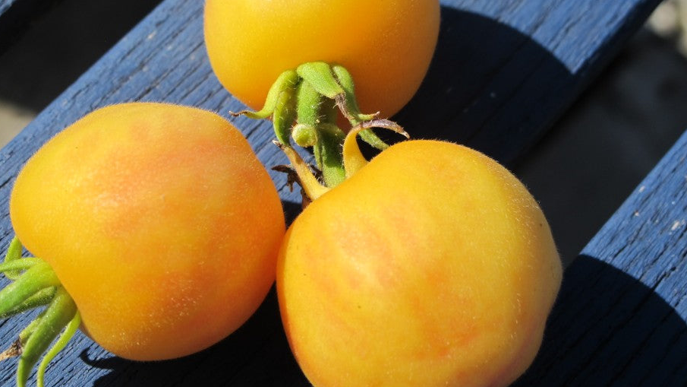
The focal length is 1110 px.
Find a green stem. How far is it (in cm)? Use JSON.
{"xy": [317, 116], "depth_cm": 20.5}
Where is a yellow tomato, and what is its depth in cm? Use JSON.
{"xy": [417, 283], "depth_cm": 18.0}
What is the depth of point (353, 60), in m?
0.21
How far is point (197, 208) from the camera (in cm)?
18.7
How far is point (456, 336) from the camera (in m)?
0.18
